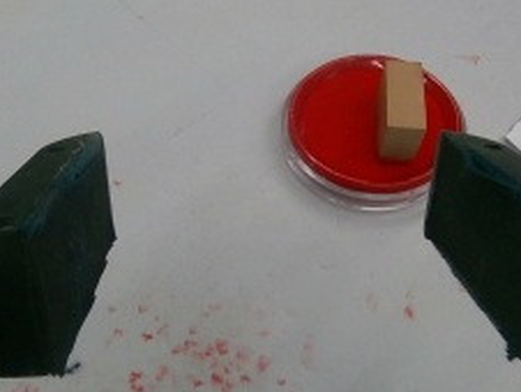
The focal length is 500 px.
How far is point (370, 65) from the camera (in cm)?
23.7
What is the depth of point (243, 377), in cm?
18.2
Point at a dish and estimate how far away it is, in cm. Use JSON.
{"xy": [340, 127], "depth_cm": 22.0}
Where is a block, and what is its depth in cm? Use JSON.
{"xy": [404, 109], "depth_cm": 19.2}
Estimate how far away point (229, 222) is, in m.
0.215
